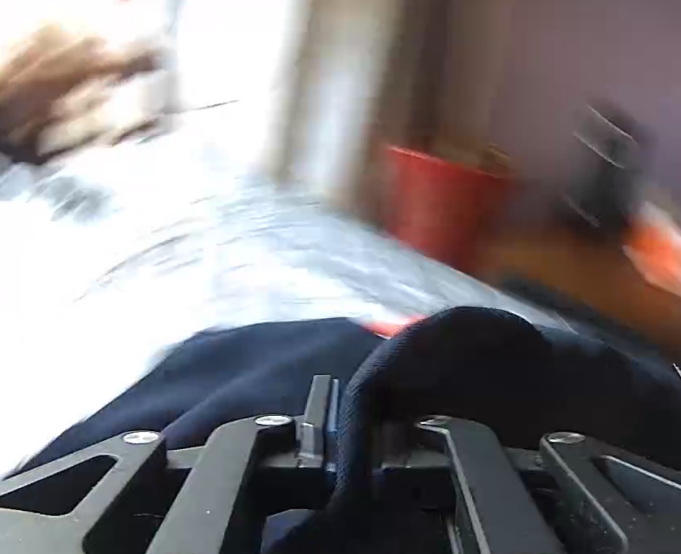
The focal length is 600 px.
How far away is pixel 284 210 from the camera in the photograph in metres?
0.574

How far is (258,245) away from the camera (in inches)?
20.08

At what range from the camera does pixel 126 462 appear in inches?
3.18

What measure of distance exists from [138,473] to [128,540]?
0.43 inches

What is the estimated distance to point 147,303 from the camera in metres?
0.436

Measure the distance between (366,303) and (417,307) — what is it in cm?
3.6

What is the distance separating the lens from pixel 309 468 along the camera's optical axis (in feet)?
0.297

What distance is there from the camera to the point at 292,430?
99 millimetres

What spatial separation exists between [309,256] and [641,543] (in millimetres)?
443

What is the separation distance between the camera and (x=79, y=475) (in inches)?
3.10

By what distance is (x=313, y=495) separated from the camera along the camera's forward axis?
0.092 m

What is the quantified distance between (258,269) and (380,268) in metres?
0.097

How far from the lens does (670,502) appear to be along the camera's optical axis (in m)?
0.071

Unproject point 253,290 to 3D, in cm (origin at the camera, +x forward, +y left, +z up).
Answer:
(45.0, 6.5, -1.0)

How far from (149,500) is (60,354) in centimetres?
34.6

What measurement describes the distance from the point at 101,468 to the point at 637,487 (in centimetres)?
7.8

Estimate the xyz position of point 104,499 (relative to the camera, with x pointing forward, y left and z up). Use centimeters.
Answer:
(7.0, 3.0, -2.9)

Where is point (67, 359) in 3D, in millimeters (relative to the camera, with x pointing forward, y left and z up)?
(375, 183, -57)
